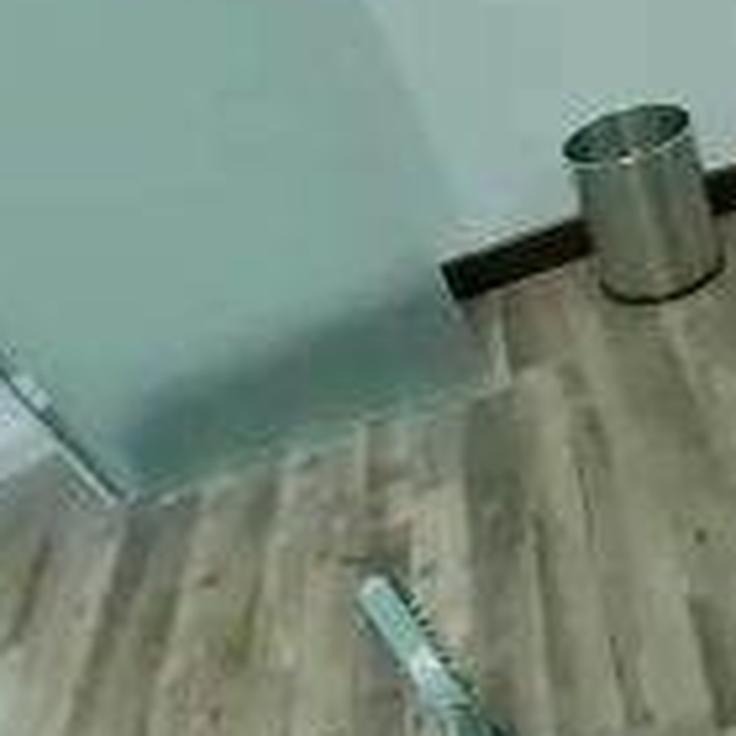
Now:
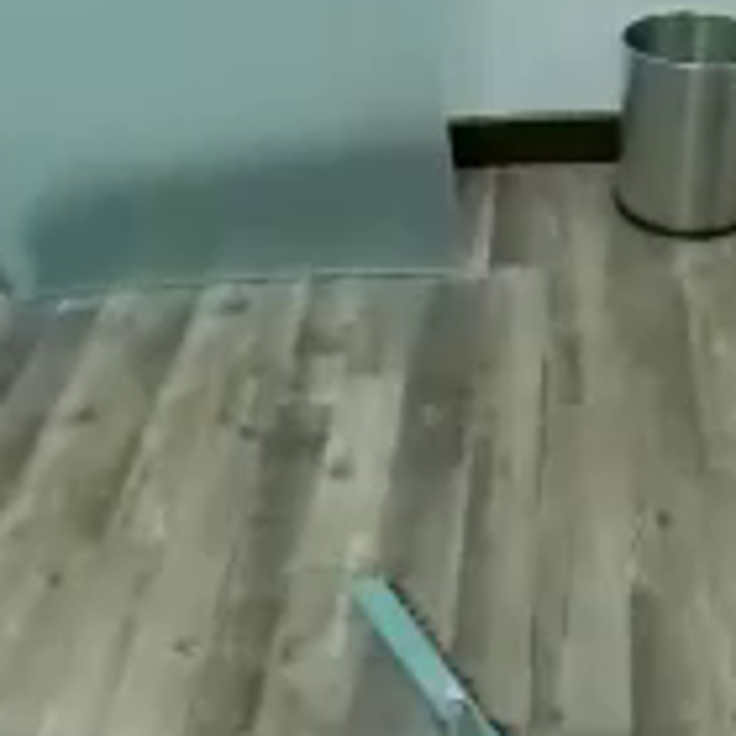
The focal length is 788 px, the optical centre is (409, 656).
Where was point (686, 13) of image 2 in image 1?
[609, 115]
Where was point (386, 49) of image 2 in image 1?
[372, 214]
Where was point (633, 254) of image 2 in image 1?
[626, 328]
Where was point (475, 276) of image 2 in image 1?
[500, 385]
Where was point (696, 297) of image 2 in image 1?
[686, 346]
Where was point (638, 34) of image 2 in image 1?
[575, 147]
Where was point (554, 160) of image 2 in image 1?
[542, 269]
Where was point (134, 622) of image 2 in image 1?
[287, 732]
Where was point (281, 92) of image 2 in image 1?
[302, 282]
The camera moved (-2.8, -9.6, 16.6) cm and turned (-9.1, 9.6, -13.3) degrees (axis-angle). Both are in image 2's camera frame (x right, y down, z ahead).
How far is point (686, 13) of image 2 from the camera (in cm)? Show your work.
In image 1: (609, 115)
Lens distortion: too large to triangulate
Depth by eye ≈ 102.6 cm
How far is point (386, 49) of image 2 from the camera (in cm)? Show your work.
In image 1: (372, 214)
Lens distortion: too large to triangulate
Depth by eye ≈ 93.3 cm
